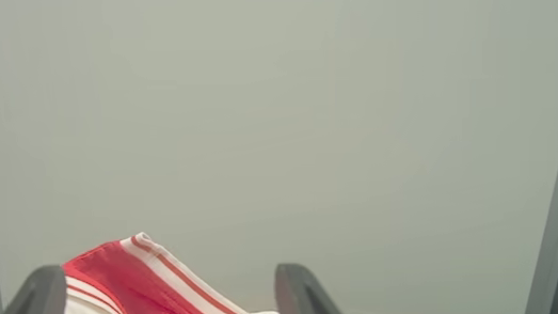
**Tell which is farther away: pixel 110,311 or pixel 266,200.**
Pixel 266,200.

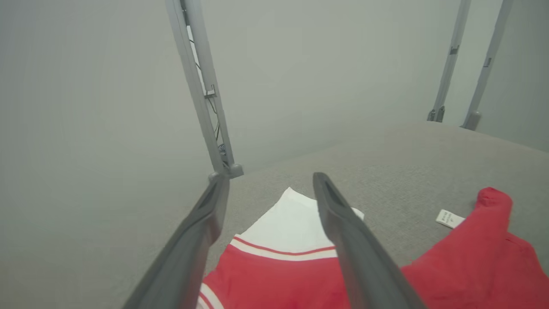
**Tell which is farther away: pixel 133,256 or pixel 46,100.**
Pixel 46,100.

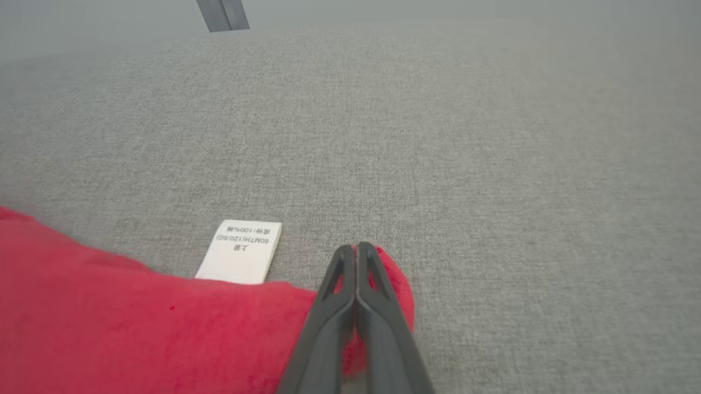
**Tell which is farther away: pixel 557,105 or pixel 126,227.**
Pixel 557,105.

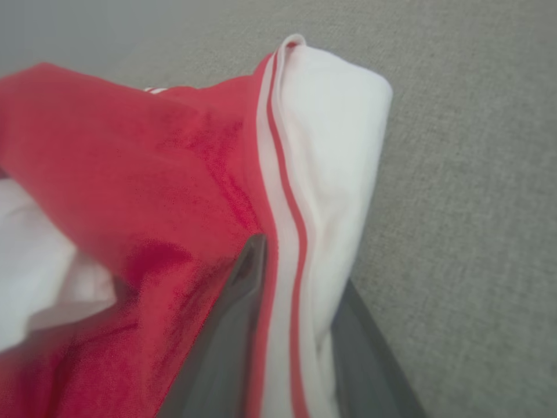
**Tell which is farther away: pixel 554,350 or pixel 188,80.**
Pixel 188,80.

